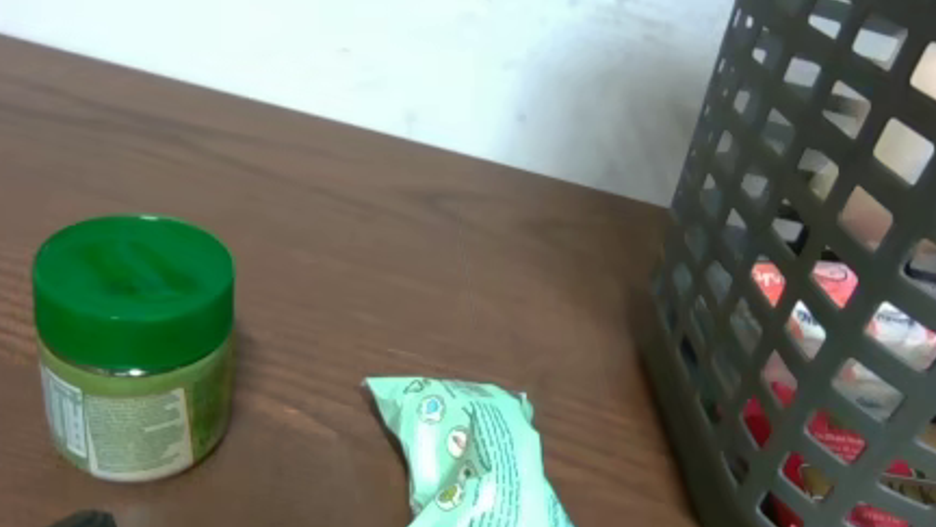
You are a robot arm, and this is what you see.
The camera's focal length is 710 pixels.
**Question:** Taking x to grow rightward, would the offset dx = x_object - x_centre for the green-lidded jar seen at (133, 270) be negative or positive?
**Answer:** Negative

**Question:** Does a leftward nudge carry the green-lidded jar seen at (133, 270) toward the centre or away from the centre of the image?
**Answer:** Away from the centre

